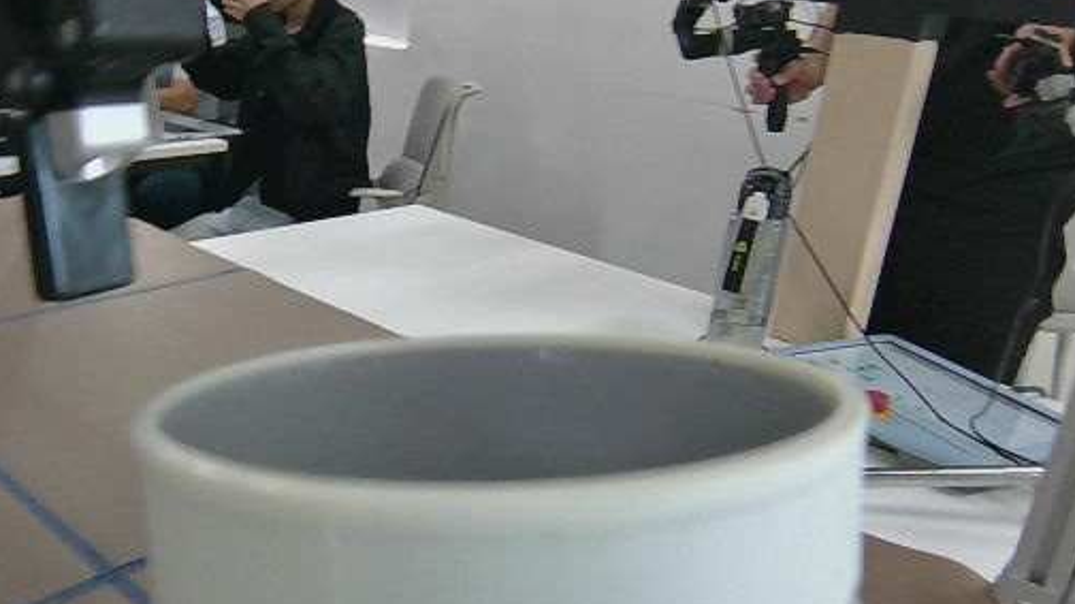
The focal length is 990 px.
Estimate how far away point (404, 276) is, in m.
1.451
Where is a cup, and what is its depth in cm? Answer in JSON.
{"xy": [504, 575], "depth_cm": 9.6}
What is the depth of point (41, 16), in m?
0.180
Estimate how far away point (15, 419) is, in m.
0.737
